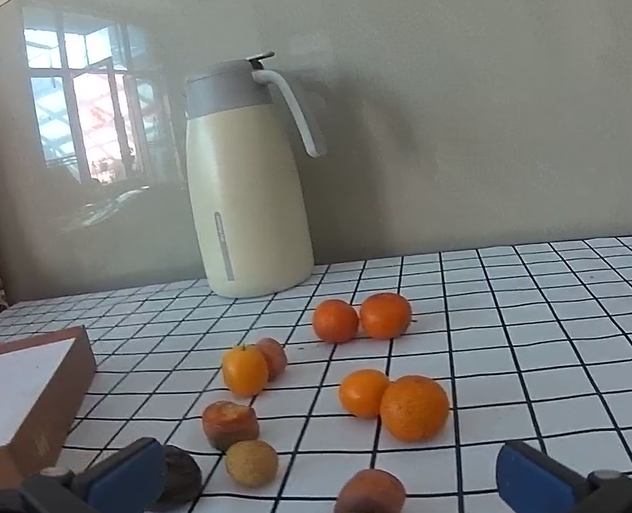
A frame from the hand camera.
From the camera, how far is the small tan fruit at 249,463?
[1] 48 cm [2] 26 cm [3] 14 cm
[2] 26 cm
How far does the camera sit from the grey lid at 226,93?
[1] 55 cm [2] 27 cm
[1] 55 cm
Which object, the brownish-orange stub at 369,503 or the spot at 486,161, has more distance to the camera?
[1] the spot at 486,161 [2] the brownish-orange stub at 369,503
[1] the spot at 486,161
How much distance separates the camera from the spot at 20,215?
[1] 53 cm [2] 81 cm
[2] 81 cm
